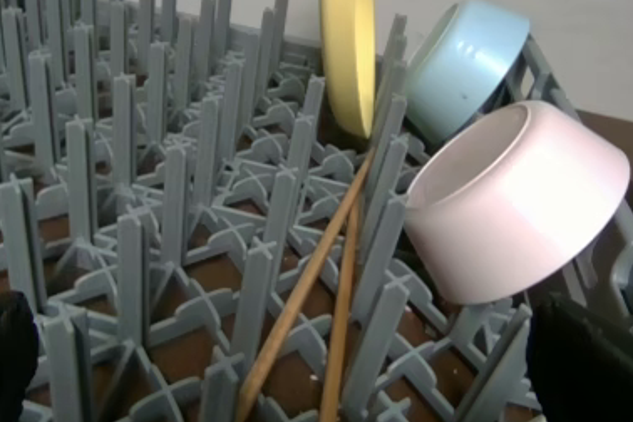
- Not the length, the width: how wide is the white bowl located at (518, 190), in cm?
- 10.2 centimeters
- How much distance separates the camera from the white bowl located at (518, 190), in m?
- 0.241 meters
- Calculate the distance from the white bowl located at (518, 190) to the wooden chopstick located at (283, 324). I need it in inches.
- 4.9 inches
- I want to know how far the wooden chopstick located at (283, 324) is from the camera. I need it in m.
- 0.256 meters
